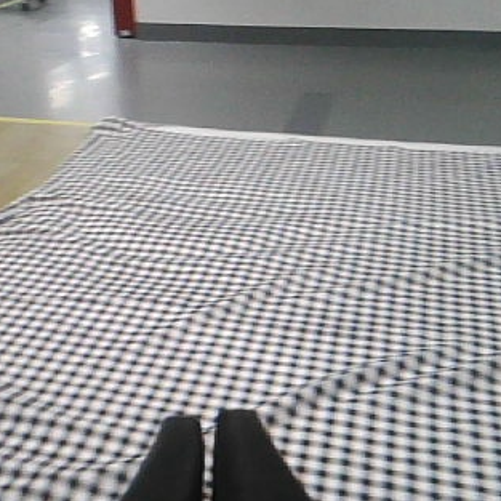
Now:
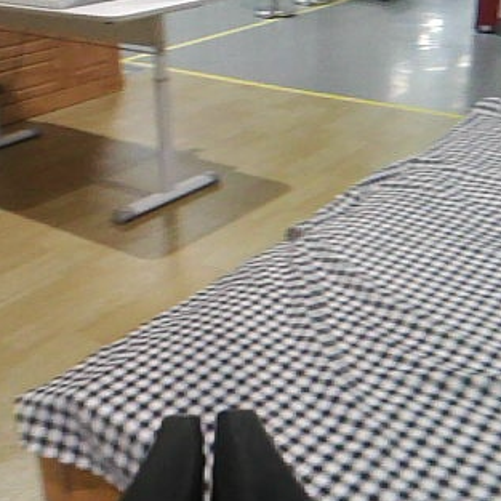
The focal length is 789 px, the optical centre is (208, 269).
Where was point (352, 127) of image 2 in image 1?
[1, 149]
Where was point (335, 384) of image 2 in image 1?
out of view
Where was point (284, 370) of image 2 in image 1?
out of view
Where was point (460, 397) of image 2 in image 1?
out of view
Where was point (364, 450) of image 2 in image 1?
out of view
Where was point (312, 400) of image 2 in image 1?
out of view
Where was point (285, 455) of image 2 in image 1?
out of view
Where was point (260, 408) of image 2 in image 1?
out of view
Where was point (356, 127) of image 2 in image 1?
[5, 148]
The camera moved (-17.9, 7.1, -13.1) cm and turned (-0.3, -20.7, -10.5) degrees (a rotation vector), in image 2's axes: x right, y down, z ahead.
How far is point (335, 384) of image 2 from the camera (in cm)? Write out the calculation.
Same point in image 1: out of view, so can't triangulate
Estimated depth ≈ 90.3 cm
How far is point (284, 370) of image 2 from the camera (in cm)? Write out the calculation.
Same point in image 1: out of view, so can't triangulate
Estimated depth ≈ 93.5 cm
